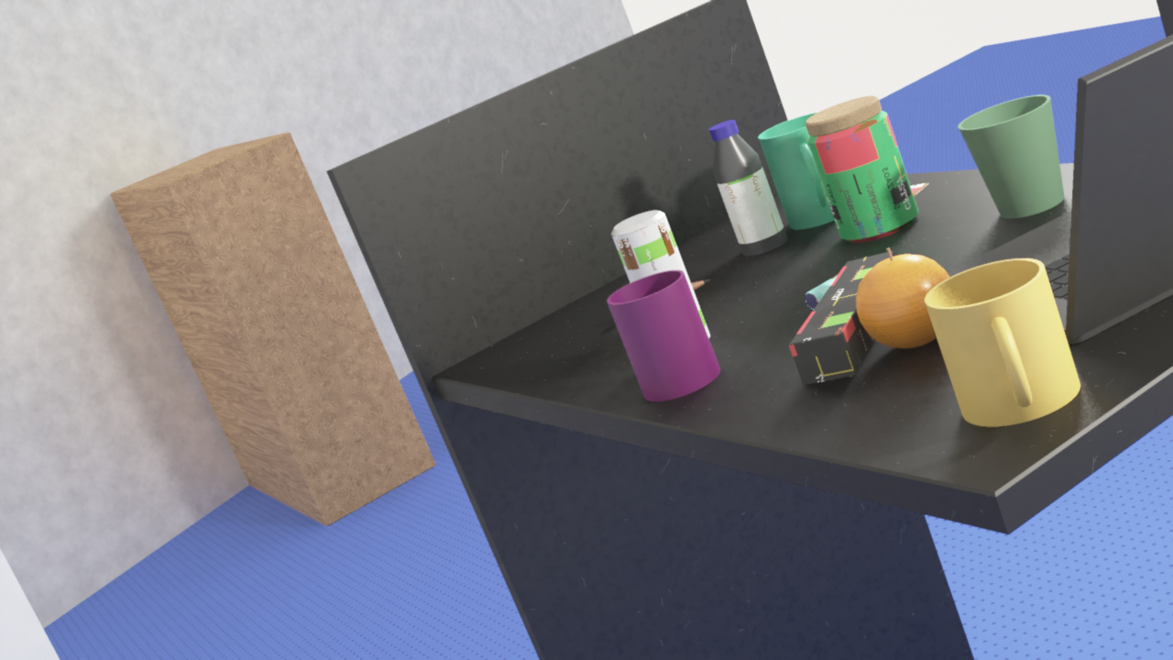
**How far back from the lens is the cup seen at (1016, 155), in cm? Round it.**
Approximately 133 centimetres

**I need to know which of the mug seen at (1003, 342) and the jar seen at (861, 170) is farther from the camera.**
The jar

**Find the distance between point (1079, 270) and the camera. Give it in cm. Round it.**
Approximately 98 centimetres

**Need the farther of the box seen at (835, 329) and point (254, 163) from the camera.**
Point (254, 163)

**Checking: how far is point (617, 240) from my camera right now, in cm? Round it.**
Approximately 133 centimetres

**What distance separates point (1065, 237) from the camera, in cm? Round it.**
Approximately 122 centimetres

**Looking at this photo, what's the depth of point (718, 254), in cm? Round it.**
Approximately 167 centimetres

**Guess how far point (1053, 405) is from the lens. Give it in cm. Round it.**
Approximately 94 centimetres

